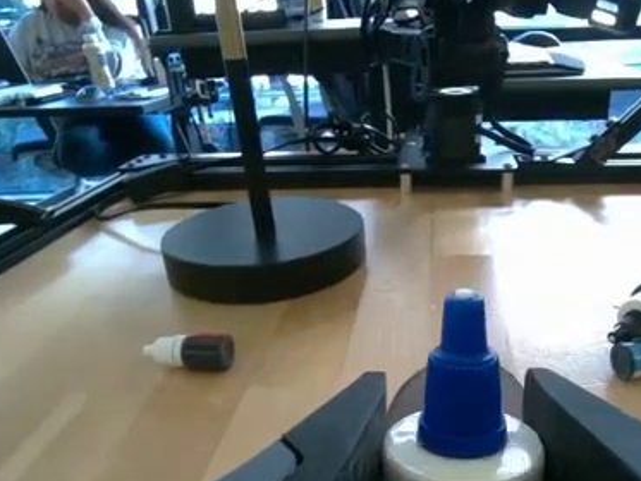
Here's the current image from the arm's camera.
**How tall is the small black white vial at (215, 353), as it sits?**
0.7 inches.

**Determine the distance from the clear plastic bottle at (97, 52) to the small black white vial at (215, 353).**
83.8 inches.

